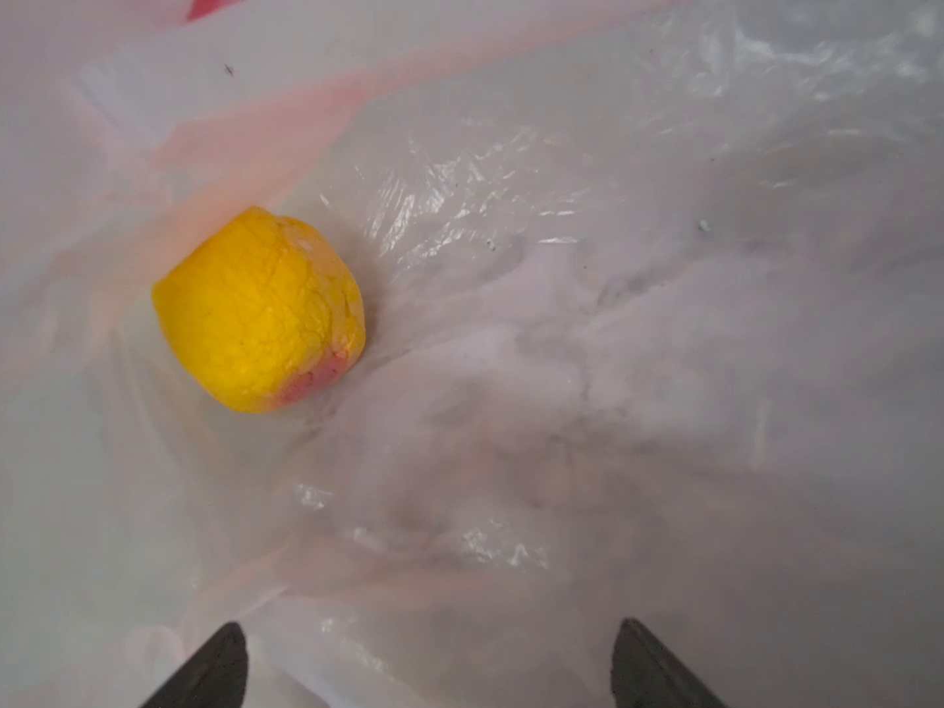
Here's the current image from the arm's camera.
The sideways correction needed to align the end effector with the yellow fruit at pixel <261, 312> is 4.7cm left.
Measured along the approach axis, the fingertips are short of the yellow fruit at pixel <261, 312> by 6.3cm.
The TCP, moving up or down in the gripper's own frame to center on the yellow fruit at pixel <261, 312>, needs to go 4.9cm up.
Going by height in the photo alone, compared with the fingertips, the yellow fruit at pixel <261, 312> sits higher.
